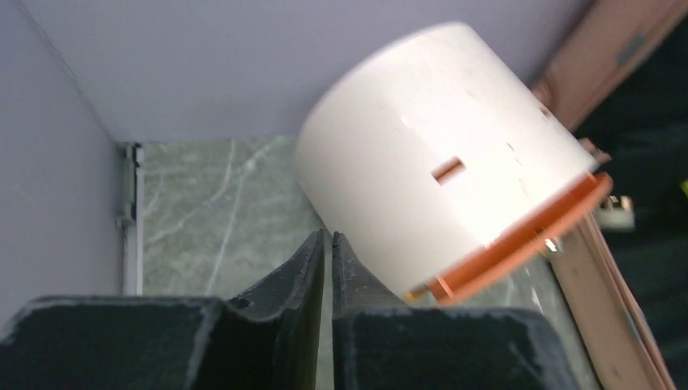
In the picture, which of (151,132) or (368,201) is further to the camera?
(151,132)

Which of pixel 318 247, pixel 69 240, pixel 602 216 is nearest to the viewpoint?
pixel 318 247

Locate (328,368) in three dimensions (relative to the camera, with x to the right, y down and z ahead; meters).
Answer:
(-0.016, 0.199, 0.405)

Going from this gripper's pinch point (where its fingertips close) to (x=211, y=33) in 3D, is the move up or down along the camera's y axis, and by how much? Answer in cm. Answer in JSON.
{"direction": "up", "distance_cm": 17.8}

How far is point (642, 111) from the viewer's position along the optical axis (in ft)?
1.471

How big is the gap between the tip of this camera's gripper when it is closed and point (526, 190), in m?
0.149

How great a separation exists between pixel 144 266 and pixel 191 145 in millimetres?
170

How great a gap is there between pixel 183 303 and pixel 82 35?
15.32 inches

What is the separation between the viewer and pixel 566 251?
464 millimetres

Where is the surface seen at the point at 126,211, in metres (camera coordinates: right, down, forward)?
(-0.268, 0.018, 0.431)

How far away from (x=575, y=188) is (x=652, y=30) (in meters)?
0.170

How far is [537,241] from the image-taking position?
23.3 centimetres

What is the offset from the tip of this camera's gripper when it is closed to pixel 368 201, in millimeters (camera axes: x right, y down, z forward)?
(26, -15, 118)

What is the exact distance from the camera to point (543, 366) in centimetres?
3.0

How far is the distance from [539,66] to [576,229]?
23.1 centimetres

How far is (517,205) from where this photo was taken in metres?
0.225

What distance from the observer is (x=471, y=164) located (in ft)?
0.764

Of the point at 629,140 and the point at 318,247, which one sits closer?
the point at 318,247

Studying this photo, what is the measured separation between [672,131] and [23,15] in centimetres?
77.2

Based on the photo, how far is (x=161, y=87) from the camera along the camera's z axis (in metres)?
0.389

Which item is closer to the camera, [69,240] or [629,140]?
[69,240]

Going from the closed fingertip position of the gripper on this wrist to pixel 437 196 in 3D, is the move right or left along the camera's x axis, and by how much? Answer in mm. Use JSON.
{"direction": "right", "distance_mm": 70}

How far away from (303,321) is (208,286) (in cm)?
38.1

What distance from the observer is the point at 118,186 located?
17.53 inches

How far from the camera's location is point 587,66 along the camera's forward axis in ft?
1.218

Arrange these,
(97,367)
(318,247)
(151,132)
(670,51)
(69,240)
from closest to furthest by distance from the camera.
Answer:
(97,367), (318,247), (69,240), (670,51), (151,132)

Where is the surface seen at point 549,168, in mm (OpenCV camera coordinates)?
(139, -19, 234)
